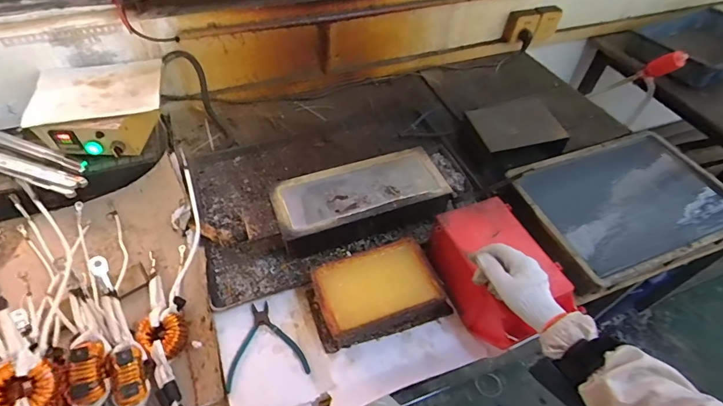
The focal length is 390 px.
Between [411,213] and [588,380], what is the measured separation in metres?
0.406

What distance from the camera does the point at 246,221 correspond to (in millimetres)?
723

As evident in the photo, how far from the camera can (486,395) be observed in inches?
54.48

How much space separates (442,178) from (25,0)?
0.988 meters

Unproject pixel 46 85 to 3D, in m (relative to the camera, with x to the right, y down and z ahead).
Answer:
(-0.698, -0.260, 0.856)

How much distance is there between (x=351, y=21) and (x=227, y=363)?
0.891 metres

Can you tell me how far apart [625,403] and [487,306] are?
0.209m

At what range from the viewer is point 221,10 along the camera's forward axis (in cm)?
93.5

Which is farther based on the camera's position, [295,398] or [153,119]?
[153,119]

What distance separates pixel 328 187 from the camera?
0.763m

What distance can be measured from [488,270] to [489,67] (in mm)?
986

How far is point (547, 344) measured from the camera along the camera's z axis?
19.99 inches

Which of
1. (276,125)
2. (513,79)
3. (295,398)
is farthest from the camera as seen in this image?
(513,79)

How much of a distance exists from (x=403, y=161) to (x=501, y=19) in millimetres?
799

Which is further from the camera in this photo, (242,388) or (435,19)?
(435,19)

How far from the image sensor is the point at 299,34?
1039mm

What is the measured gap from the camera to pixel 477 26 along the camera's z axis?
128.4 cm

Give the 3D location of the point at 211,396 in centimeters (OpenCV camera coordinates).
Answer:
(-23.7, 30.6, 61.0)

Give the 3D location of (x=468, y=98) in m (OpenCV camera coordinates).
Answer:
(0.345, -0.338, 1.246)

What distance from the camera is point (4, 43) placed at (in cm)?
82.9

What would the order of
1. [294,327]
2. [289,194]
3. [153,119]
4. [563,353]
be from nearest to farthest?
[563,353]
[294,327]
[289,194]
[153,119]

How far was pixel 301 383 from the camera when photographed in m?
0.611

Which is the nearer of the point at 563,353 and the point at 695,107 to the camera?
the point at 563,353
